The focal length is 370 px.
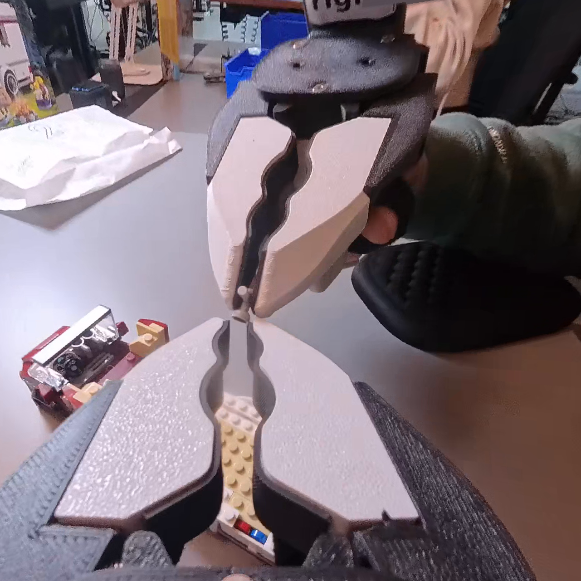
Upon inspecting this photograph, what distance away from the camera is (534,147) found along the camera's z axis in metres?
0.280

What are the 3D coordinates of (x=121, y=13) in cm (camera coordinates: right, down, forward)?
(-40.4, -62.9, 91.2)

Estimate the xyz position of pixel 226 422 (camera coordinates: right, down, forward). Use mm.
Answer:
(-37, 75, 194)

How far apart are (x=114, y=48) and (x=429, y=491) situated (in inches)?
46.44

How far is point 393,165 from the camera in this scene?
0.144 meters

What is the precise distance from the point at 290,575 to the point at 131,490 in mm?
32

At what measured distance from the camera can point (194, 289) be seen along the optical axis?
31.4 cm

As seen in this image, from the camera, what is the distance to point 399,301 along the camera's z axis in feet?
1.010

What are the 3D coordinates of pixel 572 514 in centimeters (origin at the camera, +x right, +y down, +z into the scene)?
(15.3, 12.5, 20.8)

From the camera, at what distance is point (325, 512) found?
61mm

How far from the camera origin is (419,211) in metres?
0.260

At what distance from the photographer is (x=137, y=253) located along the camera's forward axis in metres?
0.343

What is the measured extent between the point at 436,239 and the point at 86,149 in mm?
405

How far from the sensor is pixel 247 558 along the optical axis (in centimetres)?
15.9

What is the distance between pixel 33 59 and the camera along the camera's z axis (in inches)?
19.98
